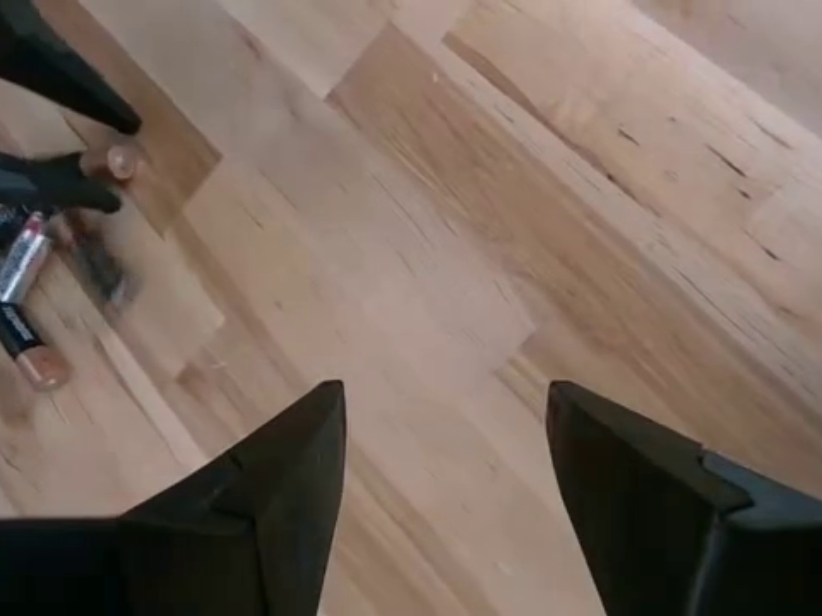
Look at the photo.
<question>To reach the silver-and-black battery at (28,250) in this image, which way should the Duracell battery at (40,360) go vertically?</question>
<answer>Up</answer>
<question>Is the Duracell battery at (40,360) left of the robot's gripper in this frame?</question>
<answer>Yes</answer>
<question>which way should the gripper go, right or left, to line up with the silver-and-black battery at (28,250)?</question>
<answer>Left</answer>
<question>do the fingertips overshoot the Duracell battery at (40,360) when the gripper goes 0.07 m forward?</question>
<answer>No</answer>
